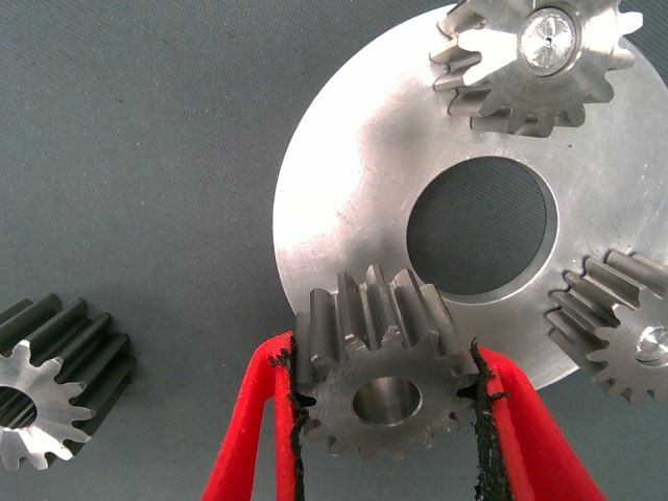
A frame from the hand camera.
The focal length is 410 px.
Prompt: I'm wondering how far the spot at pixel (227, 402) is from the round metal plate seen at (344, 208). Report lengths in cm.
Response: ~9.4 cm

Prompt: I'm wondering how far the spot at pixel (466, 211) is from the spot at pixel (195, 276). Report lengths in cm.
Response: ~9.8 cm

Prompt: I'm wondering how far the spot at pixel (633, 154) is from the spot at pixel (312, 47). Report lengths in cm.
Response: ~10.8 cm

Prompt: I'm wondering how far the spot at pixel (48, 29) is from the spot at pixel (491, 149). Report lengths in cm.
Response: ~13.9 cm

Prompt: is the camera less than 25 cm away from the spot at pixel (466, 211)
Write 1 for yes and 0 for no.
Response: 1

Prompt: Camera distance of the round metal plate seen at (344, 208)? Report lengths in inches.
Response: ~5.3 in

